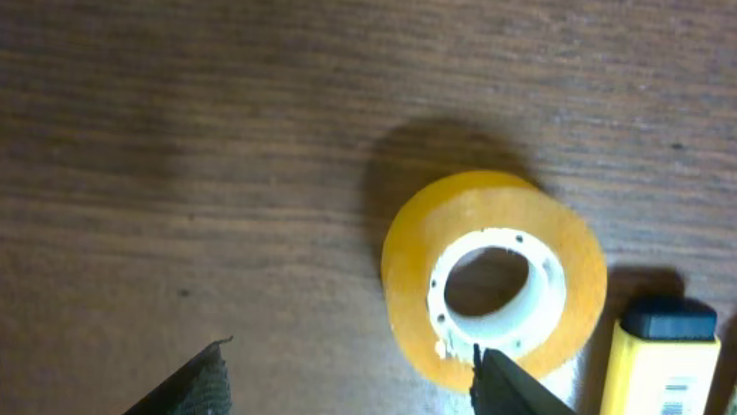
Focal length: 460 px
[request] How far must you still advance to be level with the yellow highlighter at (664, 353)?
[reply] 22 millimetres
[request] Give me the depth of the roll at (481, 210).
[reply] 108 millimetres
[request] Need to align with the roll at (481, 210): what's my horizontal and vertical correction?
[reply] Right by 30 millimetres, then up by 25 millimetres
[request] Does the end effector need a leftward or rightward shift to align with the yellow highlighter at (664, 353)?
[reply] Right
